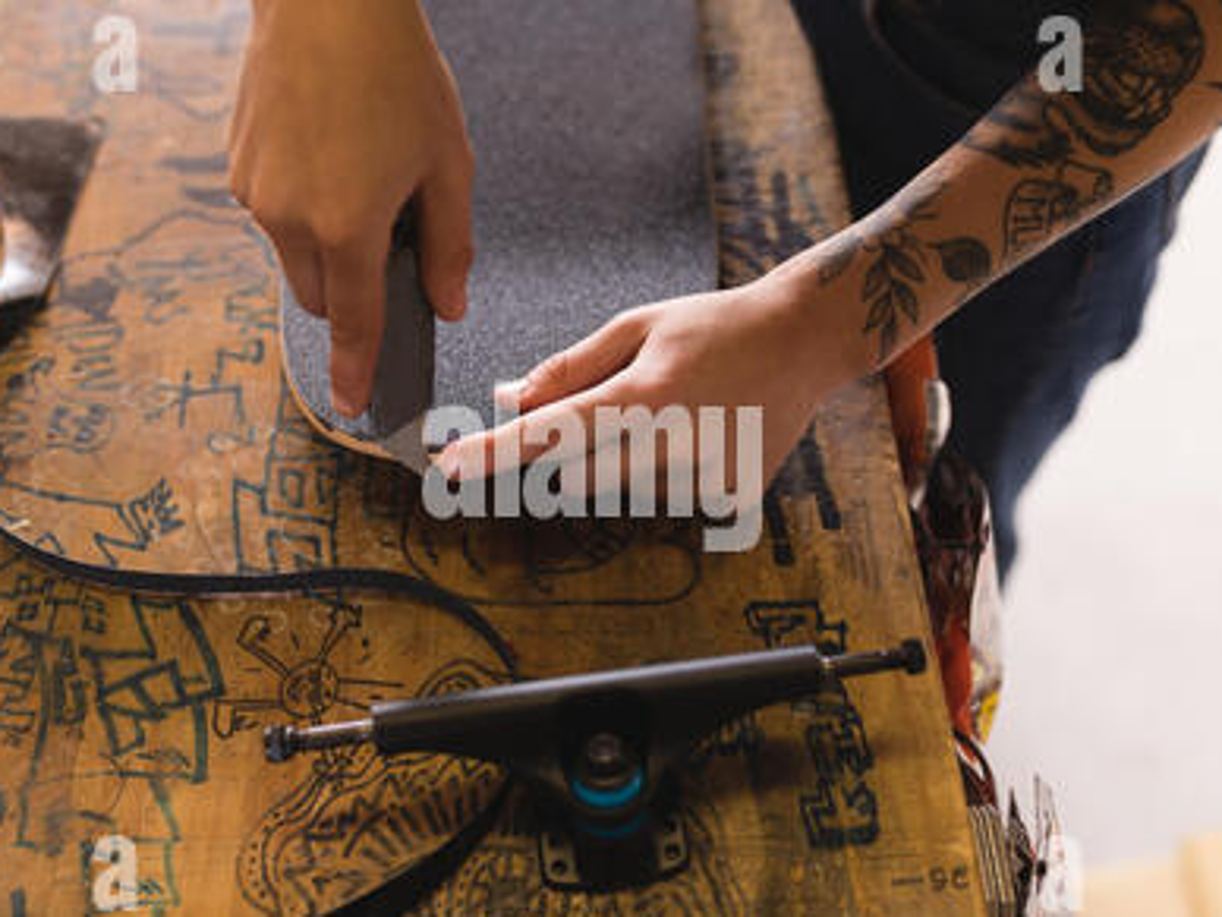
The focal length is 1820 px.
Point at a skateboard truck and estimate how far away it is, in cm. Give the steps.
Position in the image: (599, 748)
Opposite edges: (272, 761), (921, 666)
Apparent size = √((921 − 272)² + (761 − 666)²) = 656 px
Real size ≈ 20.3 cm
Distance from the camera = focal length × real size ÷ apparent size = 1820 × 20.3 ÷ 656 = 56.3 cm
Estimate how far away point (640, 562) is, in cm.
63.3
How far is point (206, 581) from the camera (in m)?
0.627
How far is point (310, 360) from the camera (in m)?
0.673
